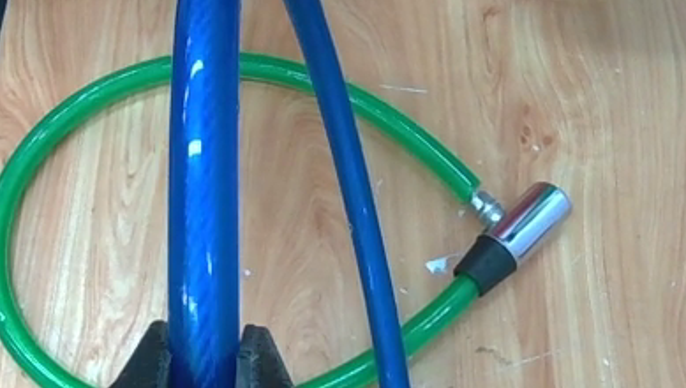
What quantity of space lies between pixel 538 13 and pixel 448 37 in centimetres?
5.0

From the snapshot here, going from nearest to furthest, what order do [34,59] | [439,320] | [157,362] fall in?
[157,362] → [439,320] → [34,59]

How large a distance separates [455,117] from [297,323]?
13.1 cm

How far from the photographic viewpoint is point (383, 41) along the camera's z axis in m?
0.401

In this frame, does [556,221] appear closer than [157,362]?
No

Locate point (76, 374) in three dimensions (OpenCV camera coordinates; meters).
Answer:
(-0.116, 0.078, 0.314)

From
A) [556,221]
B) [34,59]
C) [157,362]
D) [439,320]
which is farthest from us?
[34,59]

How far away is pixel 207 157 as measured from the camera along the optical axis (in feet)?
0.406

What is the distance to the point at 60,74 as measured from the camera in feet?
1.248

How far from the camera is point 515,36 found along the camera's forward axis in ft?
1.337

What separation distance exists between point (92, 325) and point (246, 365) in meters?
0.233

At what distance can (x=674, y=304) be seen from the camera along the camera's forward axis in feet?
1.145

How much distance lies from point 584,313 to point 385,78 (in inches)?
5.77

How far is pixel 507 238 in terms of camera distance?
1.101ft

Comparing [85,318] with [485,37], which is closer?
[85,318]

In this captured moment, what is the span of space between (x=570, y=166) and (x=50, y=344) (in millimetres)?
254

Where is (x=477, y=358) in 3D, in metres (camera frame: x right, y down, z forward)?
(0.056, 0.071, 0.331)

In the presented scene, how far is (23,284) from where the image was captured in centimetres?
33.0

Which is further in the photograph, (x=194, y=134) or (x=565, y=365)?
(x=565, y=365)

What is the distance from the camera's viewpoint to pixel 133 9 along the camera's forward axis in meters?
0.401

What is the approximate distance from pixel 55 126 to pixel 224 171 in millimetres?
263

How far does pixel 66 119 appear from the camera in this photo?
1.180 ft

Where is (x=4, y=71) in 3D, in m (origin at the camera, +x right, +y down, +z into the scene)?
(-0.176, -0.064, 0.379)
